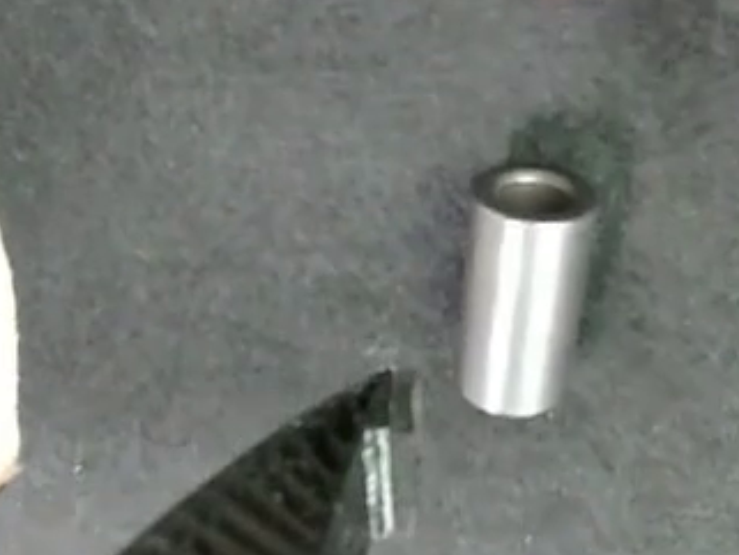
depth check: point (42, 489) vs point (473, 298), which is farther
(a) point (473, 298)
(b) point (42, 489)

(b)

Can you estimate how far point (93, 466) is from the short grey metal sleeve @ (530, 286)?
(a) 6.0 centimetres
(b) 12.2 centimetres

(b)

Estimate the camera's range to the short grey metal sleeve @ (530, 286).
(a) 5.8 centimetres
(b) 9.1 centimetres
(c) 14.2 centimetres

(c)

